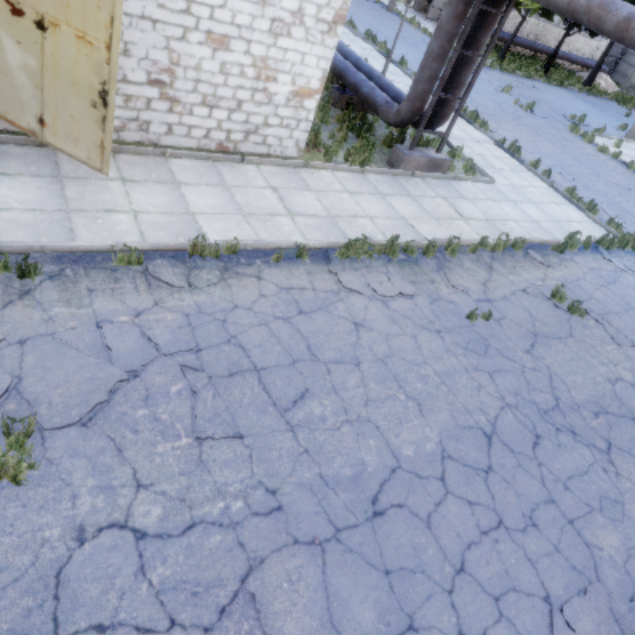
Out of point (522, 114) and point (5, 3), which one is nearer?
point (5, 3)

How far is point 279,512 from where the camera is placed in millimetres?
5667

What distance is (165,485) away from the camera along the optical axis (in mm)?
5498

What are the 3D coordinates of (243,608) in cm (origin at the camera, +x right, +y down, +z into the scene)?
(-66, 264, 486)

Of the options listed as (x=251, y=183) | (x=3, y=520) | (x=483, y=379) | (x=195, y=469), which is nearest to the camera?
(x=3, y=520)

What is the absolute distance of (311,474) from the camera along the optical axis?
20.1 feet

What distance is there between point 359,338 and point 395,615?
392 centimetres

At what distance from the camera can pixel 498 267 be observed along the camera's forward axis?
37.6ft

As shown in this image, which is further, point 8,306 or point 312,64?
point 312,64

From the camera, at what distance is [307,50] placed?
414 inches

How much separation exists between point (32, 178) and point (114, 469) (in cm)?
560

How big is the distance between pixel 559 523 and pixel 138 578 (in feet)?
16.9

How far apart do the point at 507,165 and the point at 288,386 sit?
45.8ft

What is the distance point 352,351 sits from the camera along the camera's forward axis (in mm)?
7901

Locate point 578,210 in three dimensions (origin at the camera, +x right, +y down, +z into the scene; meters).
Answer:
(8.51, -3.51, 16.21)

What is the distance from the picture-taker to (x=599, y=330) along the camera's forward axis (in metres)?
10.8

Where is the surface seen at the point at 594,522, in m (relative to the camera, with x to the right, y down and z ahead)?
(3.73, 2.74, 6.93)

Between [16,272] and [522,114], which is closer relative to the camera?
[16,272]

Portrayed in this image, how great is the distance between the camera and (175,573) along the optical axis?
493cm

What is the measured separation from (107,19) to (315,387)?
5.86 m

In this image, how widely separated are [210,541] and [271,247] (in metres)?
5.24

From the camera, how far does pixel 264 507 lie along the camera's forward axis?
5654mm

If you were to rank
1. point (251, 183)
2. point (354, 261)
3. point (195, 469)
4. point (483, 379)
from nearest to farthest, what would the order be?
1. point (195, 469)
2. point (483, 379)
3. point (354, 261)
4. point (251, 183)
